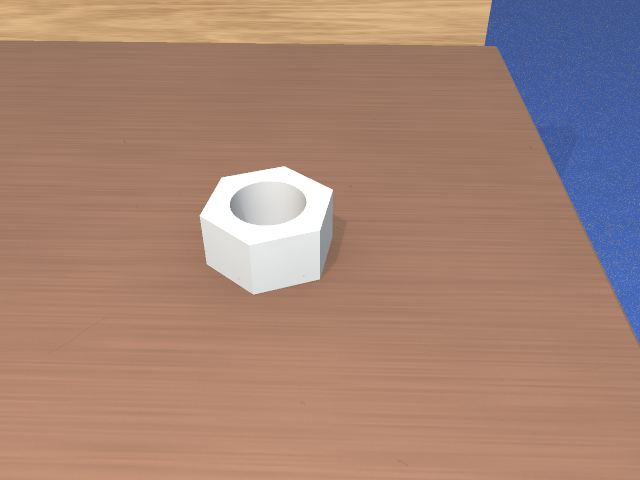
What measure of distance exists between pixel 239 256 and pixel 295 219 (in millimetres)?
21

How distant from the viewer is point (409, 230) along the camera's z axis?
0.228 metres

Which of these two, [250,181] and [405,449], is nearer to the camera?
[405,449]

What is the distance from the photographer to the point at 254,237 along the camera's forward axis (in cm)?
19.2

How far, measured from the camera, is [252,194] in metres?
0.217

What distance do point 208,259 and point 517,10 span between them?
281.3 cm

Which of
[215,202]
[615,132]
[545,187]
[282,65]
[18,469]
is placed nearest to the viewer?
[18,469]

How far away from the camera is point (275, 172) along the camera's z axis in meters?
0.220

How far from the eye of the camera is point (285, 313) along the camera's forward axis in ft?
0.642

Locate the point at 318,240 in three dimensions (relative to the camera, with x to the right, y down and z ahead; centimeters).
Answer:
(0.0, 0.0, 19.7)

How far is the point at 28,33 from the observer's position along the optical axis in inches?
17.47

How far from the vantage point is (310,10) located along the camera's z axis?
0.428 meters

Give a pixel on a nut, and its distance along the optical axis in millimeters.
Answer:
(270,246), 192 millimeters

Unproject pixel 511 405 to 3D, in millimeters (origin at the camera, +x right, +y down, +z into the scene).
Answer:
(51, 44, 169)

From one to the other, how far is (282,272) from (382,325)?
0.035 metres

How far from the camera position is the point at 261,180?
0.708 feet

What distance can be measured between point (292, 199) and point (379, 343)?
2.36 inches

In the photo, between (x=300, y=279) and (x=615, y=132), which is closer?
(x=300, y=279)
